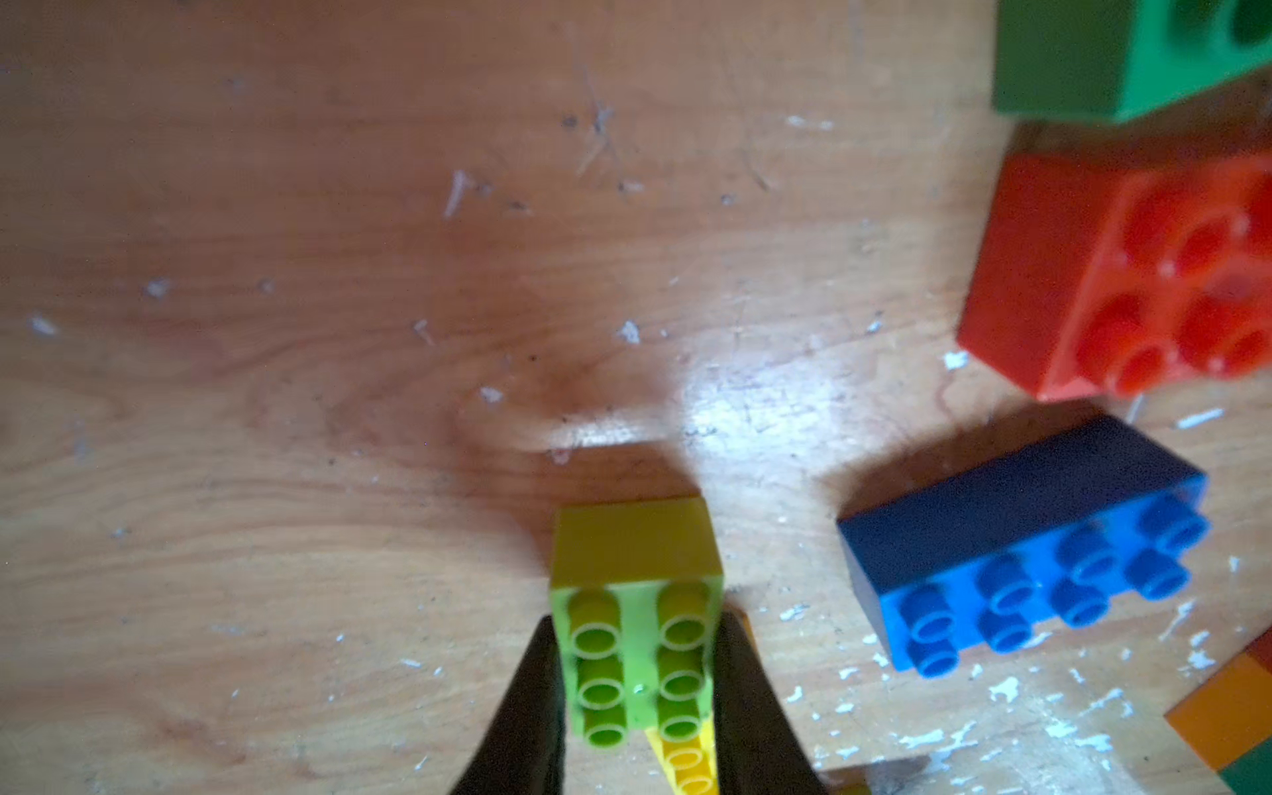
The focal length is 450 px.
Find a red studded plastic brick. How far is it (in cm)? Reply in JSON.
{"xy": [1119, 299], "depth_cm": 6.2}
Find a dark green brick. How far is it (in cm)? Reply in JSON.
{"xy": [1093, 59], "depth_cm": 5.2}
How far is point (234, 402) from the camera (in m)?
0.074
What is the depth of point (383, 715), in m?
0.125
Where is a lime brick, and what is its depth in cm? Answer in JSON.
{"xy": [638, 572], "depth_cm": 8.3}
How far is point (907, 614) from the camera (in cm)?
9.3
